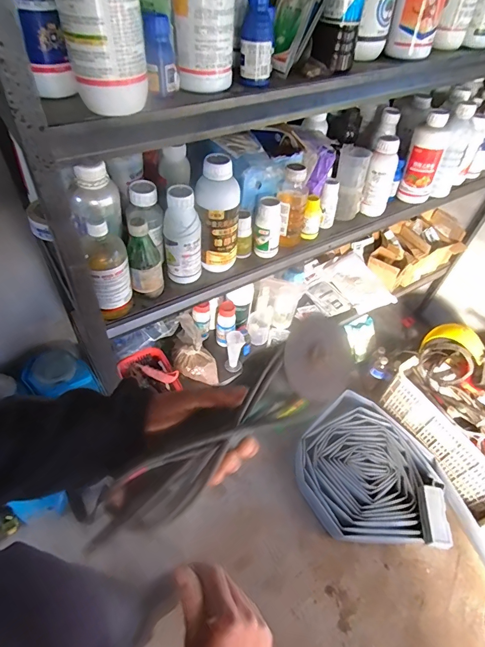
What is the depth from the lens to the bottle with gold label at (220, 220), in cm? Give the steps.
Opposite edges: (217, 152), (217, 273)
Real size across the line of sight: about 24.0 cm
Size in the image = 273 - 152 = 121 px
Focal length: about 380 px
Distance from the camera = focal length * real size / size in the image = 380 * 24.0 / 121 = 75.4 cm
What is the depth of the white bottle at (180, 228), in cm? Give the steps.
Opposite edges: (182, 184), (182, 284)
Real size across the line of sight: about 19.6 cm
Size in the image = 284 - 184 = 100 px
Distance from the camera = focal length * real size / size in the image = 380 * 19.6 / 100 = 74.5 cm
